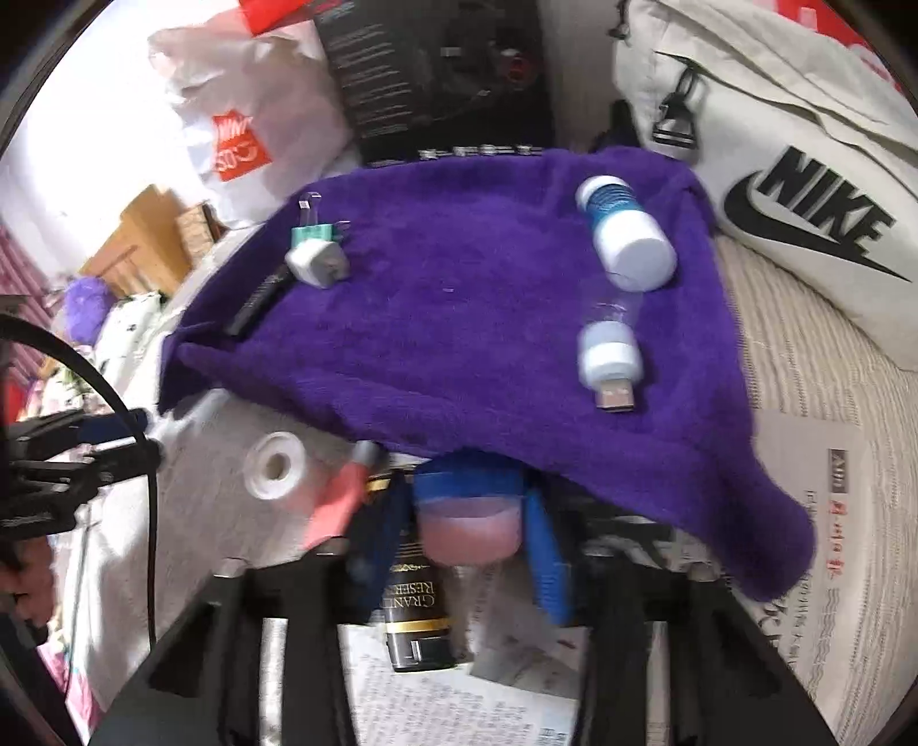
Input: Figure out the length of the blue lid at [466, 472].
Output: 3.5 cm.
